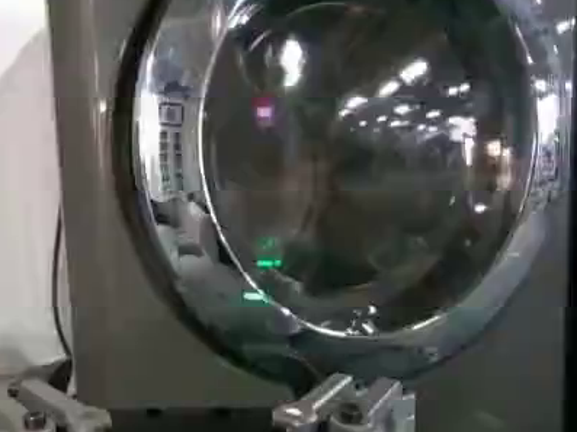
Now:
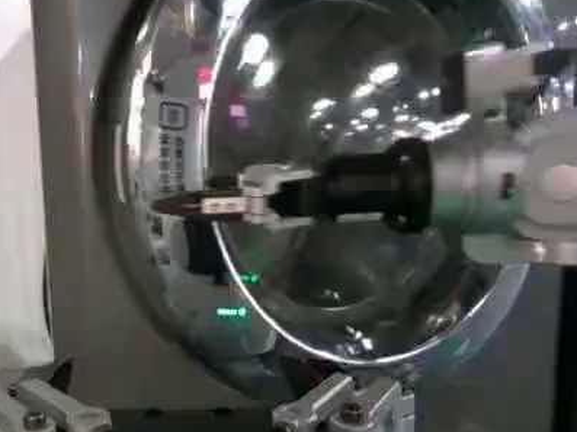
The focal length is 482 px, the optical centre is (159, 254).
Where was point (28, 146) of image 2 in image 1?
[36, 149]
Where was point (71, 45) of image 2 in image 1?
[86, 45]
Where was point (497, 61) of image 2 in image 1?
moved
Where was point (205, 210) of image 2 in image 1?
moved
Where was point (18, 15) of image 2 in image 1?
[24, 21]
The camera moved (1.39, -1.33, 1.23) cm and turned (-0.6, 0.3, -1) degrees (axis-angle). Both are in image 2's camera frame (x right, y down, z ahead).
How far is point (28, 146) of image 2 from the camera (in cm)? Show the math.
In image 1: (36, 149)
Lens distortion: small
Without the rotation = (36, 149) rotated by (0.6, -0.3, 1) degrees = (35, 141)
Shift in x = 35 - 28 = 7 px, too small to triangulate
Estimated depth ~ 116.5 cm
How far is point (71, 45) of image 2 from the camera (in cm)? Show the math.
In image 1: (86, 45)
Lens distortion: small
Without the rotation = (86, 45) rotated by (0.6, -0.3, 1) degrees = (87, 38)
Shift in x = 87 - 71 = 16 px
Pixels from centre = 87 - 159 = -72 px
Depth = (focal length * move right - pixels from centre * move ahead) / shift = (482 * 1.39 - (-72) * 1.23) / 16 = (669.98 - (-88.56)) / 16 = 758.54 / 16 = 47.4 cm
